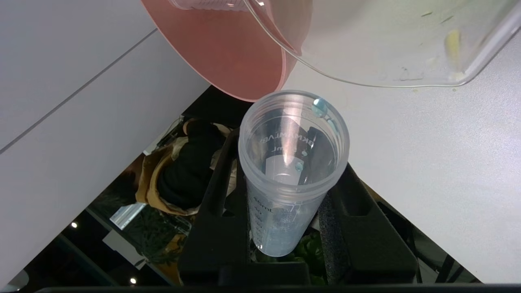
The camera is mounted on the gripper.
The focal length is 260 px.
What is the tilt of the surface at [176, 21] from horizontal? 69°
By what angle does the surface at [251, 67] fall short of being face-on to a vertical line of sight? 76°
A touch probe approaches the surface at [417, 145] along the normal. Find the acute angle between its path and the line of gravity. 0°
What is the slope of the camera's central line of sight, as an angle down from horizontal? 18°
